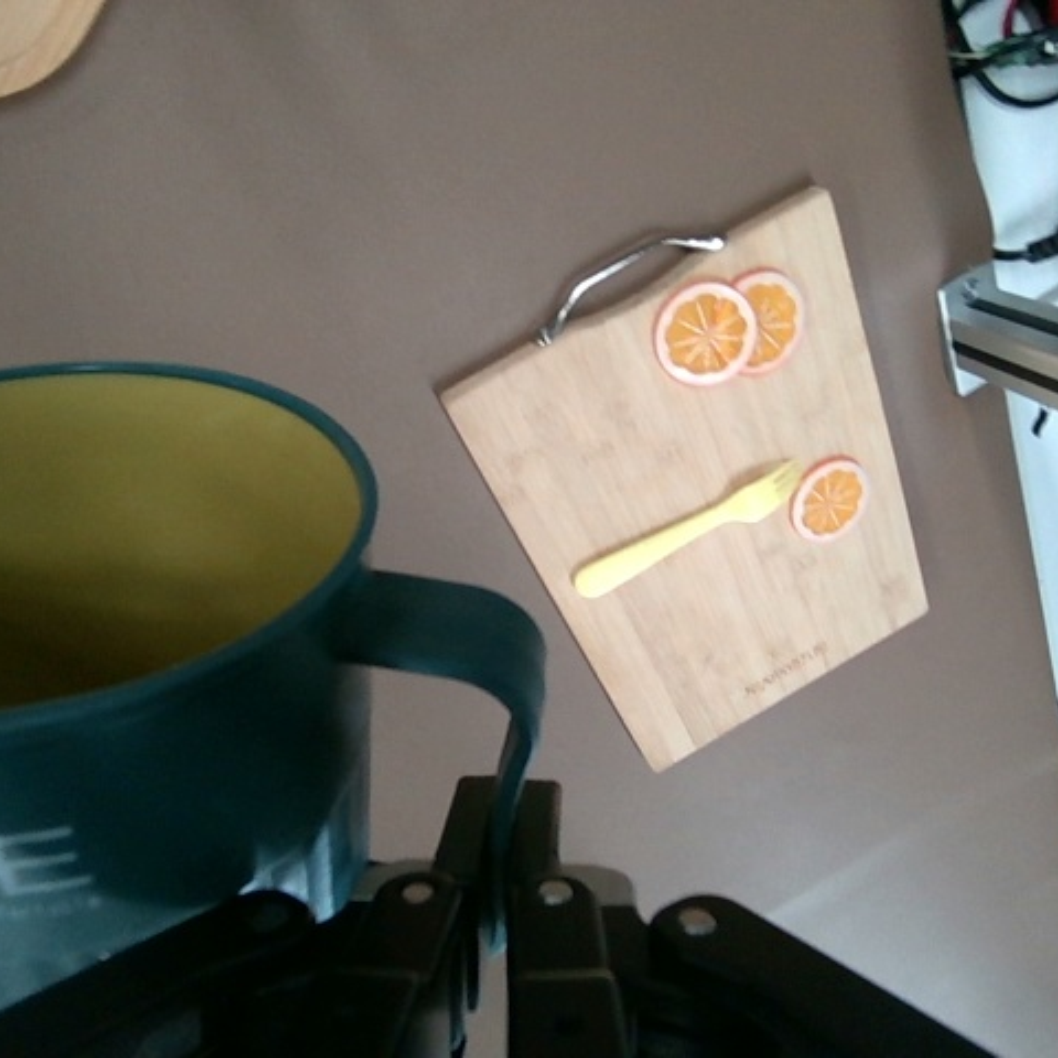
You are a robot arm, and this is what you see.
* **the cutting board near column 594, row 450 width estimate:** 0.237 meters
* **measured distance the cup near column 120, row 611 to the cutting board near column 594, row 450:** 0.347 meters
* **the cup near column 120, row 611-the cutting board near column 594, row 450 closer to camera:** the cup
